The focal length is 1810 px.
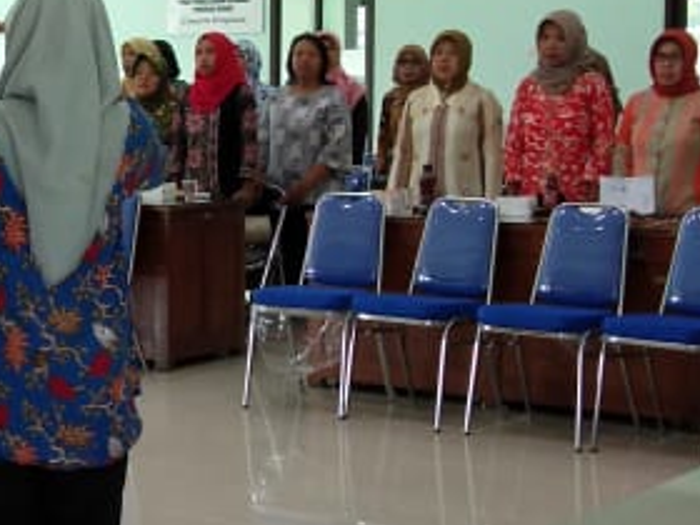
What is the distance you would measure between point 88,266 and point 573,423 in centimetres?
444

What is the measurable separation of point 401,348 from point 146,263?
1.21 metres

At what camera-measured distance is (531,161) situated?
7.77 meters

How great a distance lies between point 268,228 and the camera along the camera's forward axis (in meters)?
8.84

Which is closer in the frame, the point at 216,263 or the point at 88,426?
the point at 88,426

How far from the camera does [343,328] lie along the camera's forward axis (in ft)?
24.0

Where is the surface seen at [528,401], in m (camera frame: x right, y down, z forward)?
(0.67, 0.53, 7.23)

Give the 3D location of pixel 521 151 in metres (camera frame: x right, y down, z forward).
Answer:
(0.69, -0.46, 7.79)

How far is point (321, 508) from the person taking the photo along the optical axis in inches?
221

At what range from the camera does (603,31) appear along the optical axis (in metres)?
11.8

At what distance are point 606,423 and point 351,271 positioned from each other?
43.6 inches

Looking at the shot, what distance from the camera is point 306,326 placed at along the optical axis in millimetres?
8267

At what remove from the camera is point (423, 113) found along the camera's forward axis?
27.1 feet

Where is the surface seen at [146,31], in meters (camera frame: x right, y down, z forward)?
(-1.53, -1.75, 13.62)

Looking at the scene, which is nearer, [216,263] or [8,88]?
[8,88]

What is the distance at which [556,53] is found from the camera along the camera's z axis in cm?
769

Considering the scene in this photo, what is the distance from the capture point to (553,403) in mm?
7297

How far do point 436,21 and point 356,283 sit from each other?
5.37 metres

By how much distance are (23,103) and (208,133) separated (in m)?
5.59

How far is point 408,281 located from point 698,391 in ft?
4.09
